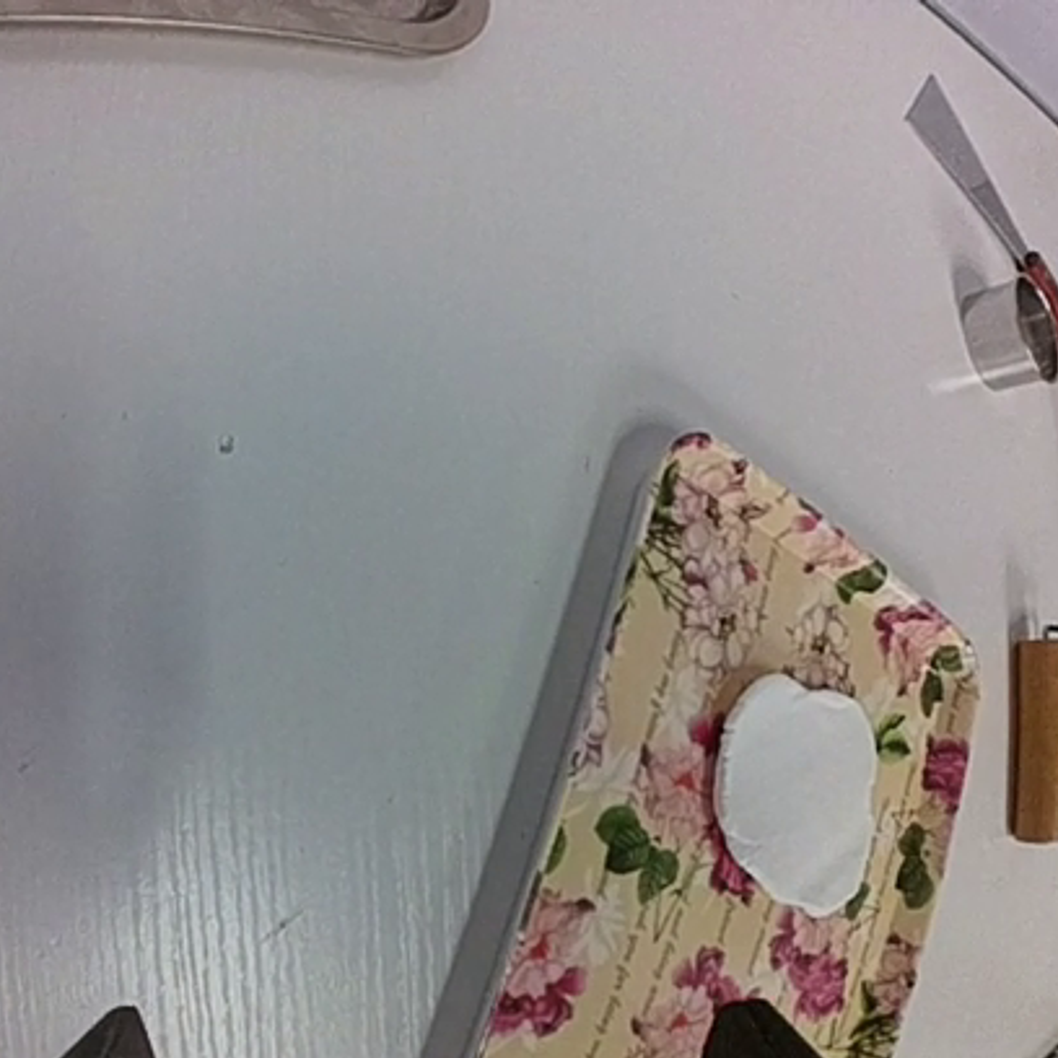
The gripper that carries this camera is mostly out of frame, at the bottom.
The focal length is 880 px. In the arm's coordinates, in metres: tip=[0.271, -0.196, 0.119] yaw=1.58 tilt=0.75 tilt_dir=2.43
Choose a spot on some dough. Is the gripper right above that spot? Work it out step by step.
Dough: at (794, 753)
Where the gripper would land: (181, 868)
Gap right in the picture ≈ 0.198 m
Gap up in the picture ≈ 0.020 m
Picture right, in the arm's axes = (cos(yaw), sin(yaw)) = (cos(1.58), sin(1.58)) = (-0.009, 1.000)
Picture up, in the arm's axes = (-sin(yaw), cos(yaw)) = (-1.000, -0.009)
Move = gap right · picture right + gap up · picture up = 0.198 · (-0.009, 1.000) + 0.020 · (-1.000, -0.009) = (-0.022, 0.198) m
New position = tip + move = (0.271, -0.196) + (-0.022, 0.198) = (0.249, 0.002) m
Length of the move = √((-0.022)² + 0.198²) = 0.199 m
Lined up (within 0.02 m)? 0.199 ≥ 0.02, so no
